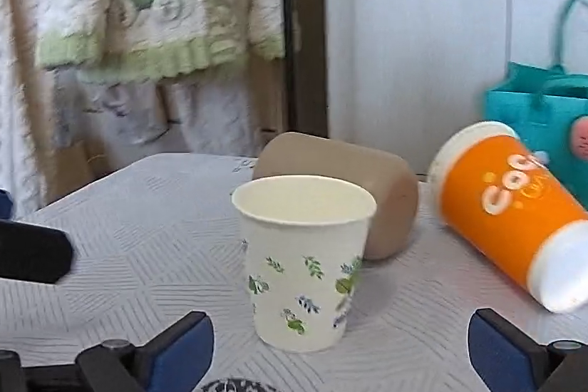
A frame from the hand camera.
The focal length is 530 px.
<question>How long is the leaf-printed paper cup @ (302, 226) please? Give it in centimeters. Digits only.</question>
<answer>9.7</answer>
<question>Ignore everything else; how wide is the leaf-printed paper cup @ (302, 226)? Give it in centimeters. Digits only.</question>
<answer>5.8</answer>
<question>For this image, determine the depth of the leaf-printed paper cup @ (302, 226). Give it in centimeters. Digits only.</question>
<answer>24.2</answer>
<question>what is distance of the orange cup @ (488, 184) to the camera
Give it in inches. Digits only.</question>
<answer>13.5</answer>
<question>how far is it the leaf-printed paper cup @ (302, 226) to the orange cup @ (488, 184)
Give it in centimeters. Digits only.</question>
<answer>15.5</answer>
